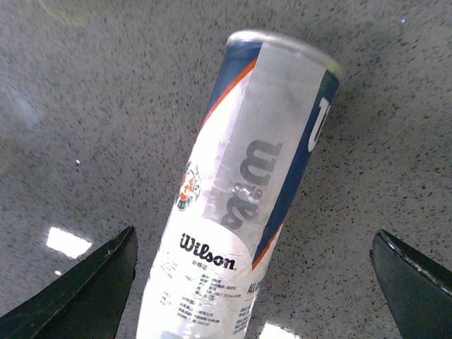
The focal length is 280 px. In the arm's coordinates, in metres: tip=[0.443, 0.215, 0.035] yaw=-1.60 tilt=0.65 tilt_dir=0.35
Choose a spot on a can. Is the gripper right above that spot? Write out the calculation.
Can: at (277, 84)
Spot straight below the gripper: (267, 221)
Gap right in the image ~ 0.006 m
Gap up in the image ~ 0.071 m
Image right, in the arm's axes = (cos(yaw), sin(yaw)) = (cos(-1.60), sin(-1.60)) = (-0.029, -1.000)
Image up, in the arm's axes = (-sin(yaw), cos(yaw)) = (1.000, -0.029)
Move = gap right * image right + gap up * image up = 0.006 * (-0.029, -1.000) + 0.071 * (1.000, -0.029) = (0.071, -0.008) m
Goal = tip + move = (0.443, 0.215) + (0.071, -0.008) = (0.514, 0.207) m
Length of the move = sqrt(0.071**2 + (-0.008)**2) = 0.071 m
Lined up (within 0.02 m)? 0.071 >= 0.02, so no
